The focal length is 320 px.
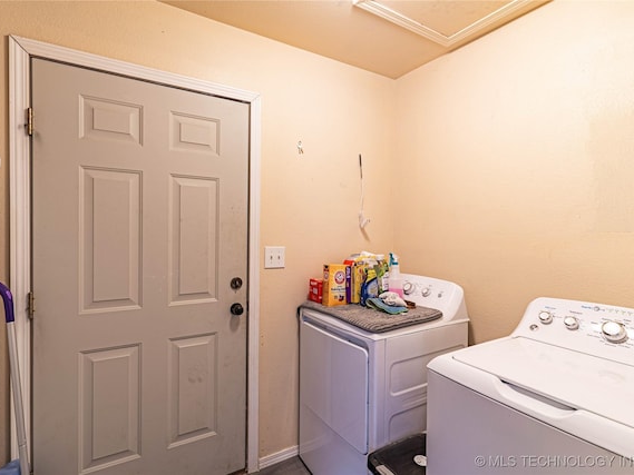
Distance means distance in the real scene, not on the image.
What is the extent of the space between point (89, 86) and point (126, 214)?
1.80ft

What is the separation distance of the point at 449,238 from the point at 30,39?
6.96 feet

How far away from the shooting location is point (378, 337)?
51.8 inches

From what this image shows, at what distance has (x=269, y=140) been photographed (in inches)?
69.8

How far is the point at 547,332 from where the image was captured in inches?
47.1

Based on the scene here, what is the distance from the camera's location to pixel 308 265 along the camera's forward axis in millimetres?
1914

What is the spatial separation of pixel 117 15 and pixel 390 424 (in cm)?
213

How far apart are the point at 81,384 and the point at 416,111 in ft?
7.50

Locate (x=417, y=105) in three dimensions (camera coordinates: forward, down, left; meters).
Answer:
(2.06, -0.85, -0.65)

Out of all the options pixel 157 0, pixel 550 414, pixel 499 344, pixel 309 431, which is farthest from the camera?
pixel 309 431

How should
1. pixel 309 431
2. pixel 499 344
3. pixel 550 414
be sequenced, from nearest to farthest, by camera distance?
pixel 550 414, pixel 499 344, pixel 309 431

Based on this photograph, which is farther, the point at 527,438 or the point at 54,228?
the point at 54,228

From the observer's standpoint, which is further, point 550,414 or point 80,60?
point 80,60

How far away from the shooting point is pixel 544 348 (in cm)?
112

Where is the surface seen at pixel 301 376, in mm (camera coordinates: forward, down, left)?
(1855, 805, 88)

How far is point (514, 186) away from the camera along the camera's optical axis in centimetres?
155

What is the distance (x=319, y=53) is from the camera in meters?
1.91

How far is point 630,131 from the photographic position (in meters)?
1.20

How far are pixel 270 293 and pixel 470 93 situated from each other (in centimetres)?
155

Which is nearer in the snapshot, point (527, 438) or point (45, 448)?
point (527, 438)

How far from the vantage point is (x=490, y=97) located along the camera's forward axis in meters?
1.64

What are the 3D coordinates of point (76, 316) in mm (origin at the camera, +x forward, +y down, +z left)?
(1365, 332, 1010)

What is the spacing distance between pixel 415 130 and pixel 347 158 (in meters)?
0.48
